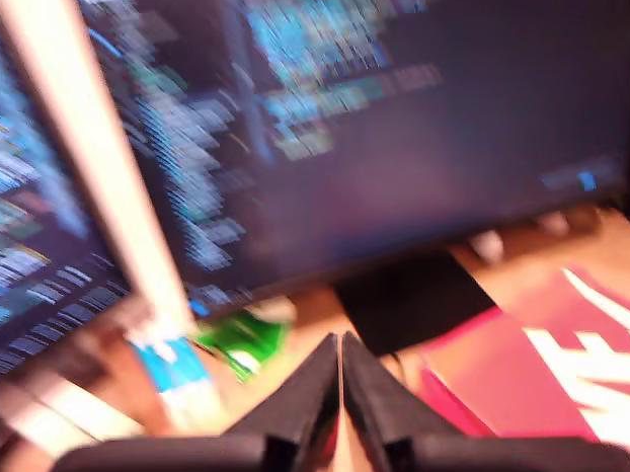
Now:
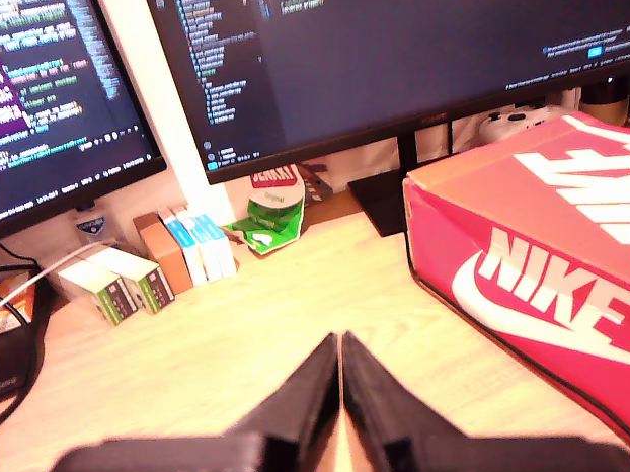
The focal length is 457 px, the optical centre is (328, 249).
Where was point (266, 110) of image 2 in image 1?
[257, 252]
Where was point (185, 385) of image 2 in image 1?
out of view
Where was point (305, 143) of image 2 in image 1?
[296, 279]
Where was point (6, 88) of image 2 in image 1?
out of view
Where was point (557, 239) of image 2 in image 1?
out of view
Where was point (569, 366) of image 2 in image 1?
out of view
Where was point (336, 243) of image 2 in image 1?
hidden
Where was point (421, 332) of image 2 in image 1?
out of view
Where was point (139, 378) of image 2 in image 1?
out of view
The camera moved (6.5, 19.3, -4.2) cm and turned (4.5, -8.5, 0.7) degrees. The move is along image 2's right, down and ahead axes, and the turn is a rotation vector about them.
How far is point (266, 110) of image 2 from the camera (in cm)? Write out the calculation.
In image 1: (257, 252)
Lens distortion: small
Without the rotation = (257, 252) rotated by (-4.5, 8.5, -0.7) degrees = (326, 288)
Parallax in y = 288 − 110 = 178 px
Pixels from centre = 288 − 249 = 39 px
Depth = (focal length × move down − pixels from centre × move ahead) ÷ parallax = (457 × 19.3 − 39 × (-4.2)) ÷ 178 = (8820.1 − (-163.8)) ÷ 178 = 8983.9 ÷ 178 = 50.5 cm
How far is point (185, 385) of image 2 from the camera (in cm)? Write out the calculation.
In image 1: out of view, so can't triangulate
Estimated depth ≈ 41.1 cm
